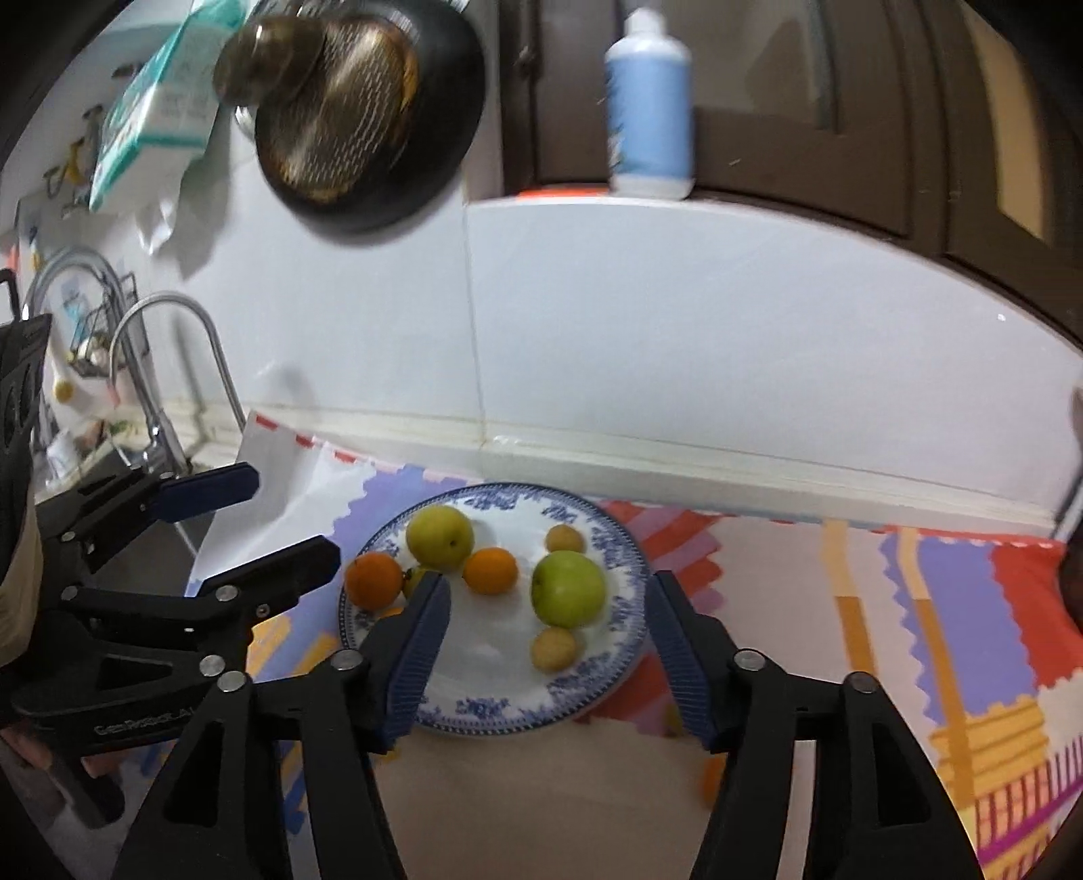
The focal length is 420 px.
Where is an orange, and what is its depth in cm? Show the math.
Pixel: (491, 573)
Edges: (463, 570), (518, 570)
Span in pixels = 518 − 463 = 55 px
Physical span ≈ 3.6 cm
Depth = focal length × physical span / span in pixels = 420 × 3.6 / 55 = 27.5 cm
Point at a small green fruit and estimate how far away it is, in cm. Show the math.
Pixel: (438, 533)
Edges: (413, 516), (465, 559)
Span in pixels = √((465 − 413)² + (559 − 516)²) = 67 px
Physical span ≈ 4.6 cm
Depth = focal length × physical span / span in pixels = 420 × 4.6 / 67 = 28.8 cm
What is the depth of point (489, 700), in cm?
20.3
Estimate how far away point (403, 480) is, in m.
0.377
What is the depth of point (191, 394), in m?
0.470
